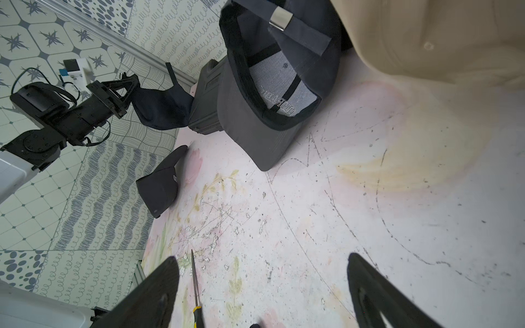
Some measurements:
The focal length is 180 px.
Starting at the camera, which would the arm touch after the shorter straight move, the silver buckle or the brim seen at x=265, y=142?
=> The silver buckle.
Which wording, farther from or closer to, turns 'the brim is ___ the lens than the silver buckle' into a correct statement?
=> Farther from.
